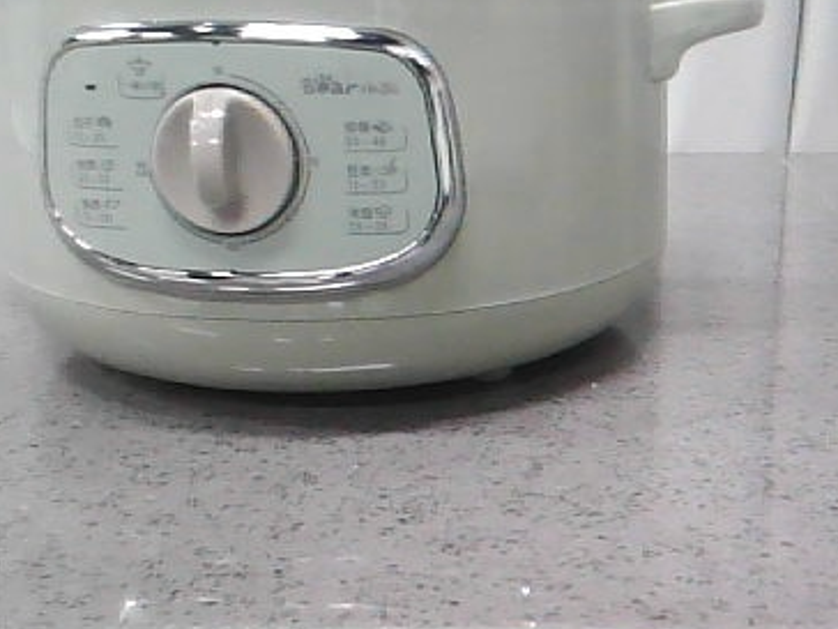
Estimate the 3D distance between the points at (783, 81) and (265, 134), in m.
0.600
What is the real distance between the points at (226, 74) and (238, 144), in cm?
1.9
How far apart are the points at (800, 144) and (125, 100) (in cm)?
61.9
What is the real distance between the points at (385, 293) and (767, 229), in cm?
57.8
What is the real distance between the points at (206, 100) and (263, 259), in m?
0.044
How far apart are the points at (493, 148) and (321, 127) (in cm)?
5.1
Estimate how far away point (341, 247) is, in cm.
31.6
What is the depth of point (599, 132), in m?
0.356
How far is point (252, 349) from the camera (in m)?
0.334
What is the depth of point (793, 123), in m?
0.827
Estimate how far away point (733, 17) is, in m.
0.381
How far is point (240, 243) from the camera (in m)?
0.314
